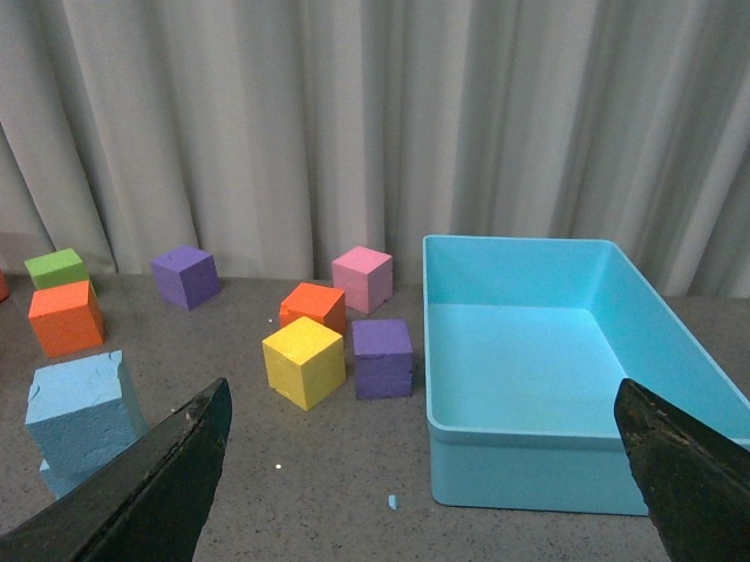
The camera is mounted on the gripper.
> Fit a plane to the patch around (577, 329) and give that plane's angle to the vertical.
Approx. 90°
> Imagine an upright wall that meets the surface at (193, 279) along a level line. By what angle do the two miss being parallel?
Approx. 2°
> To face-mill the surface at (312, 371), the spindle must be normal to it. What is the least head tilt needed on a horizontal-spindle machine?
Approx. 1°
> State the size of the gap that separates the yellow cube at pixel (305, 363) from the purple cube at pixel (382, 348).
Approx. 9 millimeters
